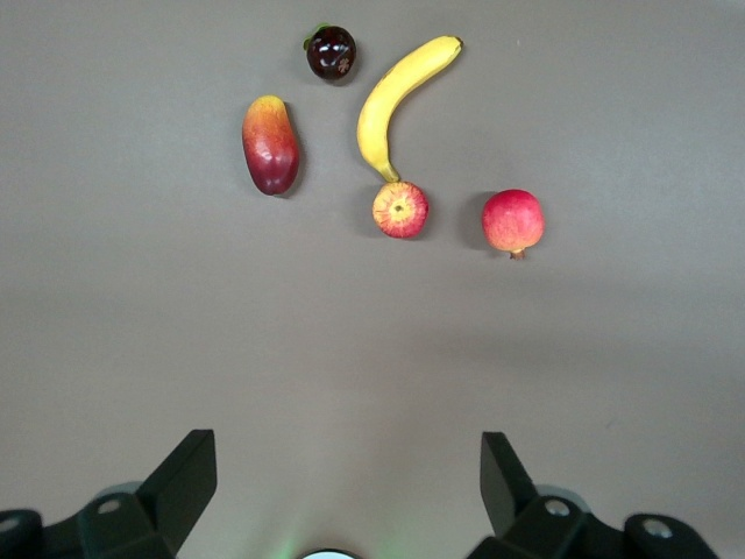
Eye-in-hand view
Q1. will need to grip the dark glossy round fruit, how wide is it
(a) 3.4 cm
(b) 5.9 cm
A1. (b)

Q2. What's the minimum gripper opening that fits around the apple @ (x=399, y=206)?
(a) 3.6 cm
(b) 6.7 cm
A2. (b)

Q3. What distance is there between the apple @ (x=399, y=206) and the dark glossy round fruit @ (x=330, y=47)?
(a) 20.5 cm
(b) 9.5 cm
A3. (a)

